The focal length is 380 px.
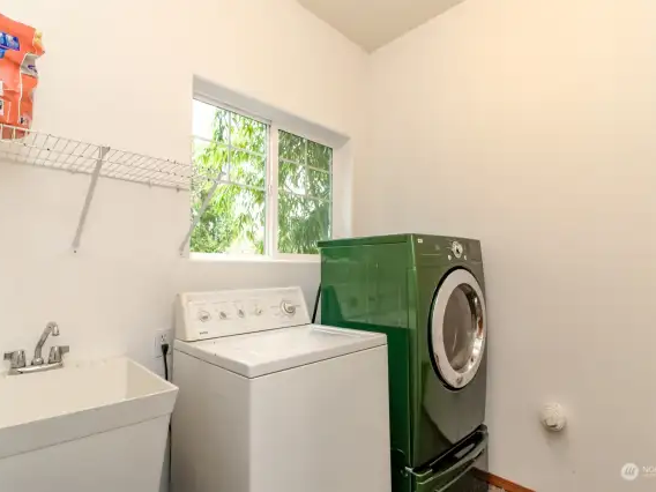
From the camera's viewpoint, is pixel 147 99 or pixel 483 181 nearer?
pixel 147 99

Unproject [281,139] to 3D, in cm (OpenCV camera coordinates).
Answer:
(-28, -65, 235)

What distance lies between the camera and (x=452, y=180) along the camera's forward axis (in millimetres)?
2192

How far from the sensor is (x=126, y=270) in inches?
59.1

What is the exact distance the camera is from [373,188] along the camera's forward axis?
261 centimetres

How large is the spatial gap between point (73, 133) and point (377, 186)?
1.73m

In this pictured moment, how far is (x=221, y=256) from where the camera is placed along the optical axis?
1936 millimetres

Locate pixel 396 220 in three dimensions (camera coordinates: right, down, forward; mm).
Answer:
(442, -167, 2451)

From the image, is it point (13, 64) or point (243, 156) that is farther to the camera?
point (243, 156)

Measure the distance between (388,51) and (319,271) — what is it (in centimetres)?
157

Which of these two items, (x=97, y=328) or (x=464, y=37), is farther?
(x=464, y=37)

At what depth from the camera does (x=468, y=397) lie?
1803mm

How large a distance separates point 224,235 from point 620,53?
2.01 metres

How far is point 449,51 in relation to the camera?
2243 mm

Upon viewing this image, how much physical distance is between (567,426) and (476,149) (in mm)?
1438

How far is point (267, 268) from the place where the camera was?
6.64 feet

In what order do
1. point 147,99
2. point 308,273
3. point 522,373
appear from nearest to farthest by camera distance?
point 147,99 < point 522,373 < point 308,273

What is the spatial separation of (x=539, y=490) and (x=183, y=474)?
1.62 metres

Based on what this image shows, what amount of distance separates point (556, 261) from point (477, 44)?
4.16 feet

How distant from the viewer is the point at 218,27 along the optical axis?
72.3 inches

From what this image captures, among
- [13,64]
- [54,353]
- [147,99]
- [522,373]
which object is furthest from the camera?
[522,373]

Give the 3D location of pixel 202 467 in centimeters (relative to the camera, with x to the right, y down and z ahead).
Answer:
(-41, 73, 128)

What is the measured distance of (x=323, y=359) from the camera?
1288 mm
